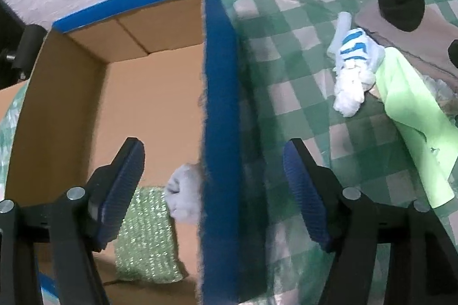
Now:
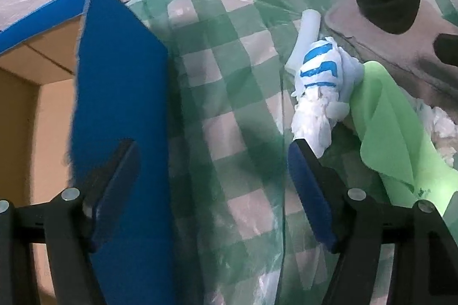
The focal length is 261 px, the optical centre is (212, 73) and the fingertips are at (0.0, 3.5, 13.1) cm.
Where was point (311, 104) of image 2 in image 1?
[349, 71]
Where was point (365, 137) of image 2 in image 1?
[387, 98]
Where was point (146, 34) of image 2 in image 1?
[228, 18]
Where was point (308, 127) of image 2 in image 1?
[347, 88]
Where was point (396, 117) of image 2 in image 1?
[409, 86]
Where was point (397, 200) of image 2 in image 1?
[413, 148]
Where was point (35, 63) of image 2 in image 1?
[112, 40]
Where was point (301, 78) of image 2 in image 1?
[341, 55]
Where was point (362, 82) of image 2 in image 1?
[384, 60]
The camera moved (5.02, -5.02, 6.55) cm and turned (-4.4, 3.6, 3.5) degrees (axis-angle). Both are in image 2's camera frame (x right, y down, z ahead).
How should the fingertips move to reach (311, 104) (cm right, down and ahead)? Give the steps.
Same point in image 1: (349, 71)
Lens distortion: significant, but it mostly cancels in the depth
Without the rotation = (349, 71) rotated by (4.4, -3.6, -3.5) degrees = (328, 44)
Disparity in y = 44 − 104 = -60 px
Pixels from centre = 44 − 73 = -29 px
Depth = (focal length × move down − pixels from centre × move ahead) / disparity = (261 × (-5.02) − (-29) × 6.55) / (-60) = (-1310.22 − (-189.95)) / (-60) = -1120.27 / (-60) = 18.7 cm
Right of the camera ≈ 7.5 cm
Down from the camera ≈ 2.3 cm
Offset = (right, down, depth) − fingertips = (7.5, 2.3, 18.7) − (0.0, 3.5, 13.1) = (7.5, -1.2, 5.6) cm
Between the fingers? no
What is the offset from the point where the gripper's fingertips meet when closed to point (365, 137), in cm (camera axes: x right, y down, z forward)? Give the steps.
Same point in image 1: (387, 98)
Lens distortion: too large to triangulate
Estimated depth ≈ 15.9 cm
Right of the camera ≈ 10.9 cm
Down from the camera ≈ 4.6 cm
Offset = (right, down, depth) − fingertips = (10.9, 4.6, 15.9) − (0.0, 3.5, 13.1) = (10.9, 1.1, 2.8) cm
Between the fingers? no
